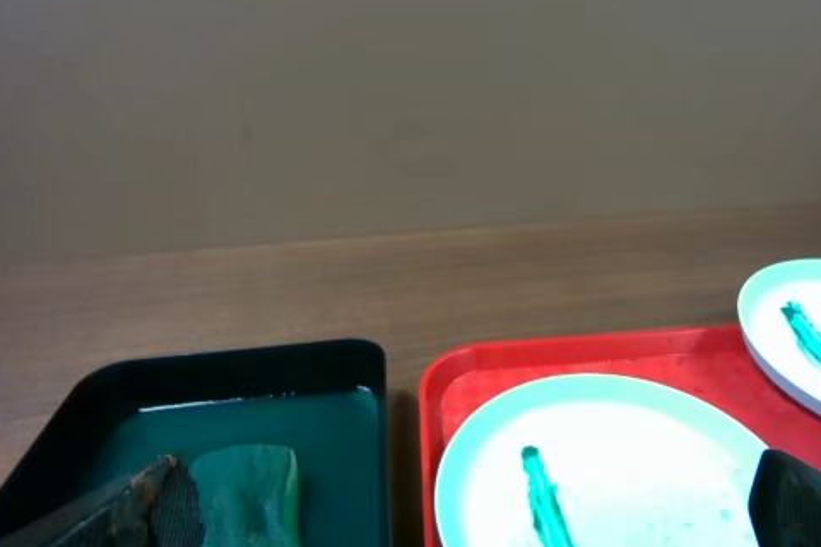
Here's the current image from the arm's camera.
<question>Please report the left/right offset of the sponge at column 243, row 499 from the gripper. In m, please.</question>
<answer>0.112 left</answer>
<question>wrist cam: the sponge at column 243, row 499 above or below the jaws' center line, how far
In m, please.</question>
<answer>0.140 down</answer>
<question>How far past the fingertips, in the pointing direction, is the sponge at column 243, row 499? In m, please.</question>
<answer>0.124</answer>
